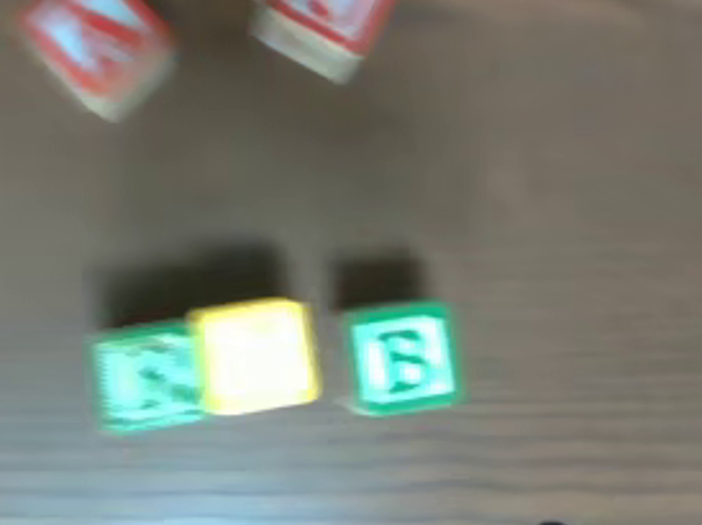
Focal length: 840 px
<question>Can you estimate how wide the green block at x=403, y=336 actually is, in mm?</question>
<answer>30</answer>
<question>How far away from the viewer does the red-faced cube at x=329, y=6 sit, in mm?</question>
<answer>244</answer>
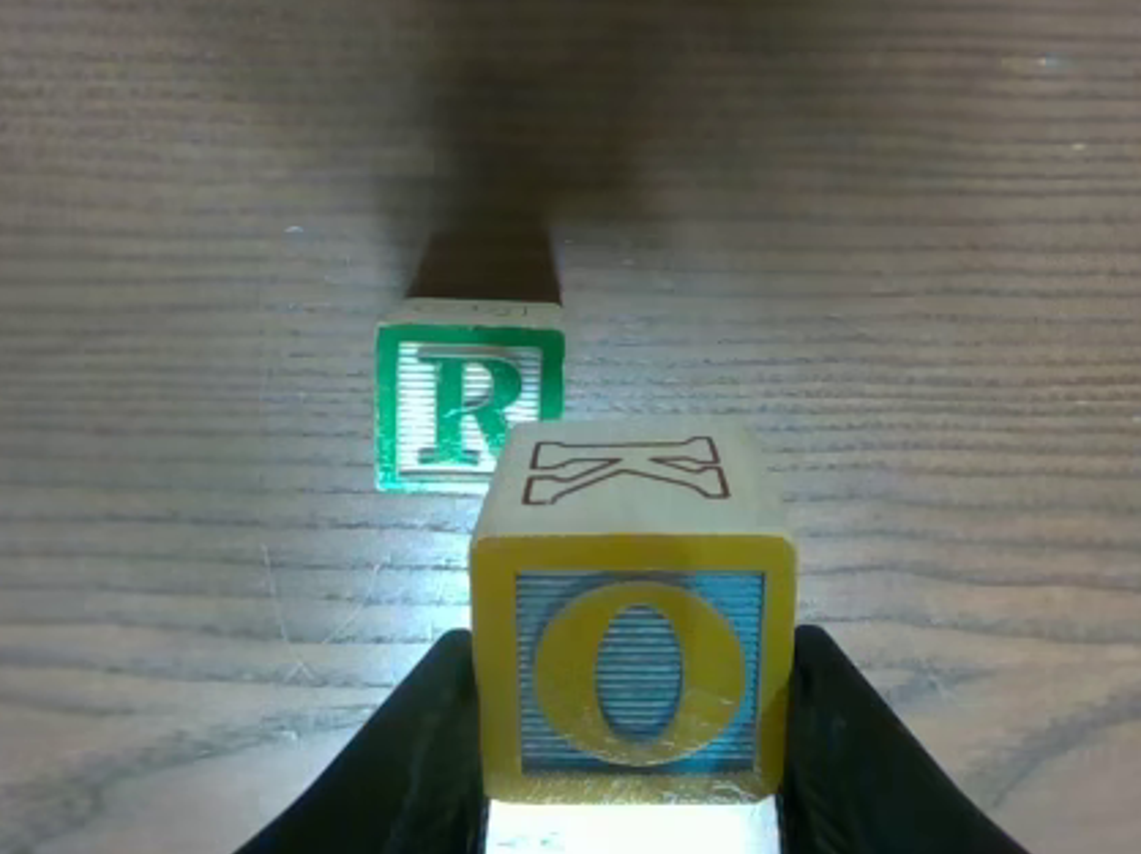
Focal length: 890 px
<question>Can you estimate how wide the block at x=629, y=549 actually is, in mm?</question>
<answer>29</answer>
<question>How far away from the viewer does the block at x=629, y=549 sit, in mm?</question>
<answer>79</answer>
